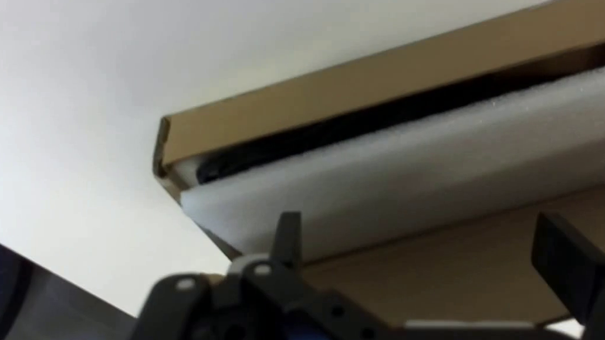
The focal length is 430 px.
camera to pixel (6, 177) distance pls
(in centimeters)
=> Roughly 26.3 cm from the viewpoint.
Is pixel (56, 288) further away from the camera than pixel (515, 197)? (yes/no)
=> Yes.
how far is pixel (56, 288) from pixel (503, 153) in real life
(in centimeters)
=> Around 76.7 cm.
At what distance from the camera does pixel (200, 80) appear in centimeters?
=> About 22.7 cm.
Can you measure pixel (566, 31) to pixel (515, 197) in centimeters?
=> That's roughly 9.9 cm.
Quick one: depth of pixel (323, 101) in centimeters?
=> I'd say 20.9 cm.
how far apart pixel (323, 101) and pixel (200, 80)
(in centimeters)
=> Somewhere around 6.6 cm.
